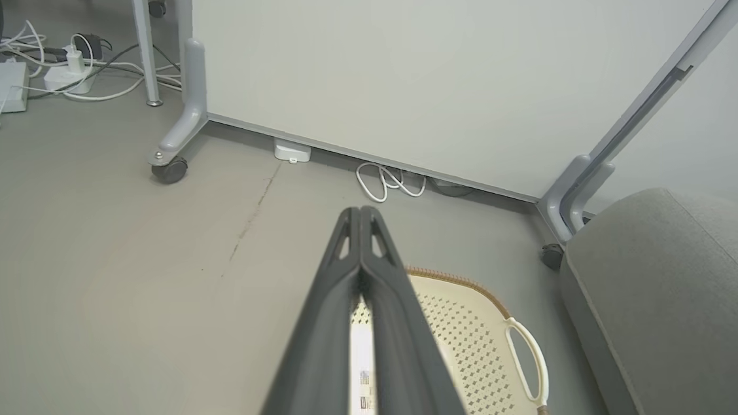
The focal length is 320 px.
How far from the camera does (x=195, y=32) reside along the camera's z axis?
63.1 cm

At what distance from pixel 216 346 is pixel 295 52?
0.56 m

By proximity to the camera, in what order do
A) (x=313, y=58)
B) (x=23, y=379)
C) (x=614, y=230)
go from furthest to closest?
(x=313, y=58) > (x=614, y=230) > (x=23, y=379)

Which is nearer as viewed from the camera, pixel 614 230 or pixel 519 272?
pixel 614 230

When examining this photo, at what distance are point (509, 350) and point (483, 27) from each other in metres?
0.57

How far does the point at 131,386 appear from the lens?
16.31 inches

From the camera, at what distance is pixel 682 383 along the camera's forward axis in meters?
0.40

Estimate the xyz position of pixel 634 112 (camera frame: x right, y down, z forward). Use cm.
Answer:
(61.2, -21.9, 70.7)

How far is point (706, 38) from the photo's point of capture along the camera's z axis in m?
0.59

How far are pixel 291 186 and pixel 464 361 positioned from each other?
1.681 feet

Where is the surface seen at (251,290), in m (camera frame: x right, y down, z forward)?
(-0.202, 0.143, 0.554)

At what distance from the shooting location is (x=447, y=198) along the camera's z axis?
0.90m

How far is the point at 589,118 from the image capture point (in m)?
0.72

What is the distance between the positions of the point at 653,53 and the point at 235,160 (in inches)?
37.16

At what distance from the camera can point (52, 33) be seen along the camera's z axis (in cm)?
99.8

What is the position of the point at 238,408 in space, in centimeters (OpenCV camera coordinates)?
(-17.5, 27.0, 43.1)

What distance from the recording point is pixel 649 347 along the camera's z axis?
1.505 ft

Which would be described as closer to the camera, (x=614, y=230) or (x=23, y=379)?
(x=23, y=379)

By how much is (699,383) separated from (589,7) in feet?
2.06

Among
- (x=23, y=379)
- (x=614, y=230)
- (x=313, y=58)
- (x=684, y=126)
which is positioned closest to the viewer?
(x=23, y=379)

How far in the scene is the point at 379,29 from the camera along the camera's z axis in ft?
2.02

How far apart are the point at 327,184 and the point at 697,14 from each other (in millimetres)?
840
